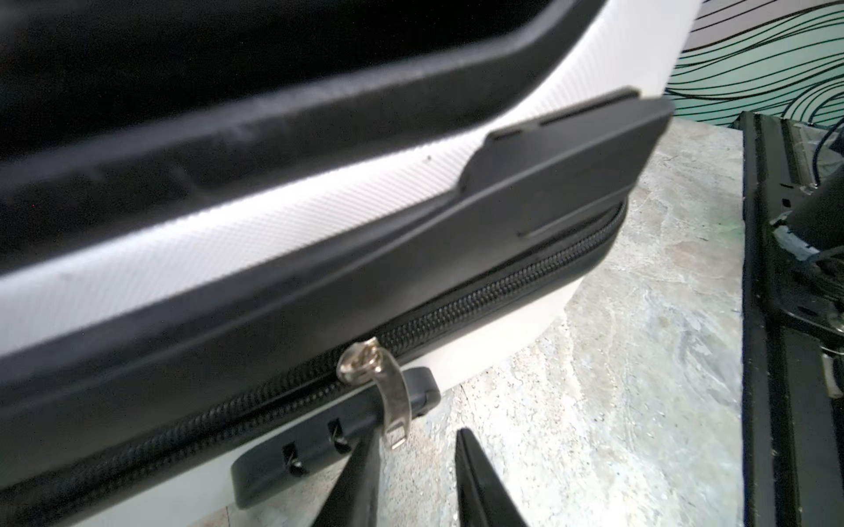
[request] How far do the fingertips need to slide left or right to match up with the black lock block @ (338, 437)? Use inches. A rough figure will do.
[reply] 1 left
